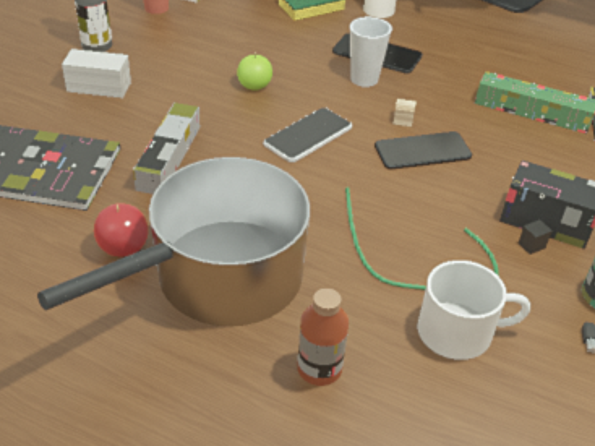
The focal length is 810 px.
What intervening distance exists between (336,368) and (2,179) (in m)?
0.59

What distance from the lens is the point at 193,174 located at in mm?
1077

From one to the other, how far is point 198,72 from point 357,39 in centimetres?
28.7

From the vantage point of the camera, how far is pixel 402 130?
4.389 ft

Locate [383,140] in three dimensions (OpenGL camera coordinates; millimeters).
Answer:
(135, 131, -1302)

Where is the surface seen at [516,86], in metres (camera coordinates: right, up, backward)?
(0.358, 0.223, -1.369)

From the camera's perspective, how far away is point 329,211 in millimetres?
1184

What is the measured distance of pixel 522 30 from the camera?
159.1cm

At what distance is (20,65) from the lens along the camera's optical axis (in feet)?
4.71

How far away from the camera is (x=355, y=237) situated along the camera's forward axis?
1138 mm

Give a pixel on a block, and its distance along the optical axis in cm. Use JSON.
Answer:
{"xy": [96, 73], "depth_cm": 134.8}

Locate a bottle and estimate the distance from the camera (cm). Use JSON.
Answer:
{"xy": [91, 10], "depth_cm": 141.7}

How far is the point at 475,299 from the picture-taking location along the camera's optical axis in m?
1.04

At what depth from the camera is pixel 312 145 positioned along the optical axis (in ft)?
4.22
